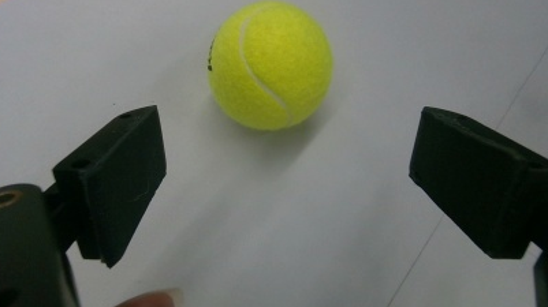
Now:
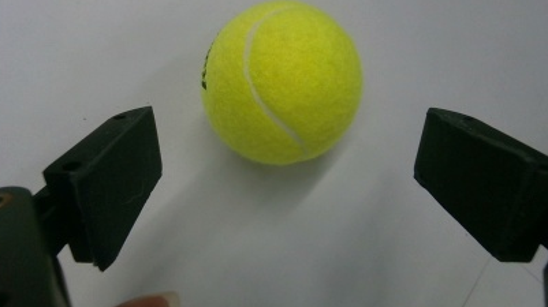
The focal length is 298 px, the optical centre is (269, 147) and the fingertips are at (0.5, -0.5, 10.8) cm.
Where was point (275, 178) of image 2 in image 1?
[269, 144]
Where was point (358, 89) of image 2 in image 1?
[328, 65]
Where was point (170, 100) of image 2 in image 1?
[181, 87]
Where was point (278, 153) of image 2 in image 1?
[268, 116]
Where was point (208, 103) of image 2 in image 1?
[213, 81]
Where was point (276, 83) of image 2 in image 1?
[263, 60]
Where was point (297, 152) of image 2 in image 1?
[283, 114]
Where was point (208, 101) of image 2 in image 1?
[213, 79]
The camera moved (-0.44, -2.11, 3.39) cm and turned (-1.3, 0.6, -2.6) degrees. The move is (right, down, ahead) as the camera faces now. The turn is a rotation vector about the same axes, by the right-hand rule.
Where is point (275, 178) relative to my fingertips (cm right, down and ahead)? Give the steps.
Match in image 1: (269, 144)
Lens distortion: small
Without the rotation = (269, 144) rotated by (1.3, -0.6, 2.6) degrees = (266, 137)
Disparity in y = 137 - 178 = -41 px
Pixels from centre = 137 - 147 = -10 px
Depth = (focal length × move down - pixels from centre × move ahead) / disparity = (298 × (-2.11) - (-10) × 3.39) / (-41) = (-628.78 - (-33.9)) / (-41) = -594.88 / (-41) = 14.5 cm
Right of the camera = (x - centre x) × depth / focal length = (275 - 269) × 14.5 / 298 = 0.3 cm
Down from the camera = (y - centre y) × depth / focal length = (178 - 147) × 14.5 / 298 = 1.5 cm
From the fingertips = (right, down, depth) - fingertips = (0.3, 1.5, 14.5) - (0.5, -0.5, 10.8) = (-0.2, 2.0, 3.7) cm
Is that point where the fingertips would close? no
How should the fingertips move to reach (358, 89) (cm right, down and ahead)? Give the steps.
Match in image 1: (328, 65)
Lens distortion: small
Without the rotation = (328, 65) rotated by (1.3, -0.6, 2.6) degrees = (329, 61)
Disparity in x = 329 - 358 = -29 px
Pixels from centre = 329 - 269 = 60 px
Depth = (focal length × move right - pixels from centre × move ahead) / disparity = (298 × (-0.44) - 60 × 3.39) / (-29) = (-131.12 - 203.4) / (-29) = -334.52 / (-29) = 11.5 cm
Right of the camera = (x - centre x) × depth / focal length = (358 - 269) × 11.5 / 298 = 3.4 cm
Down from the camera = (y - centre y) × depth / focal length = (89 - 147) × 11.5 / 298 = -2.2 cm
From the fingertips = (right, down, depth) - fingertips = (3.4, -2.2, 11.5) - (0.5, -0.5, 10.8) = (2.9, -1.7, 0.7) cm
Is that point where the fingertips would close? maybe
